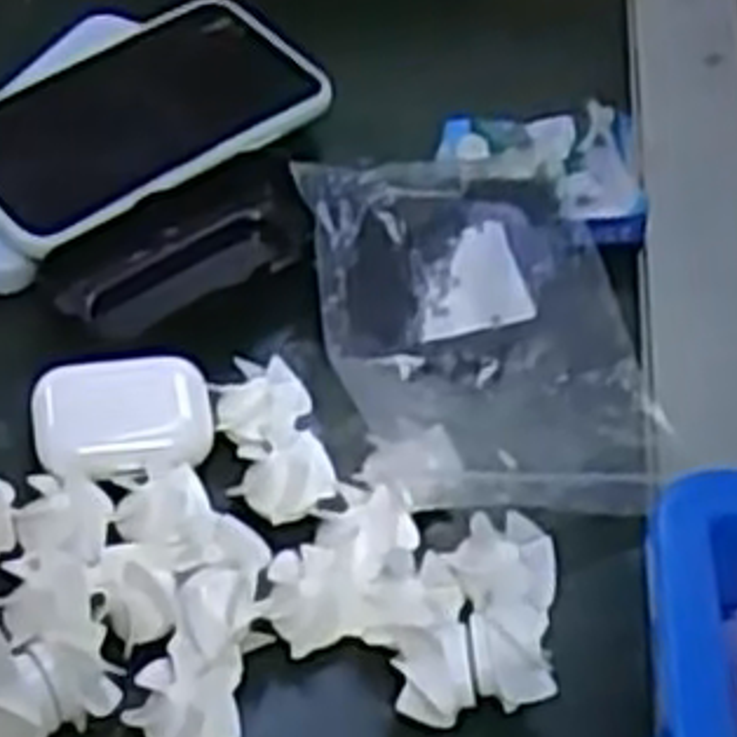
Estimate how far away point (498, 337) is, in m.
0.512
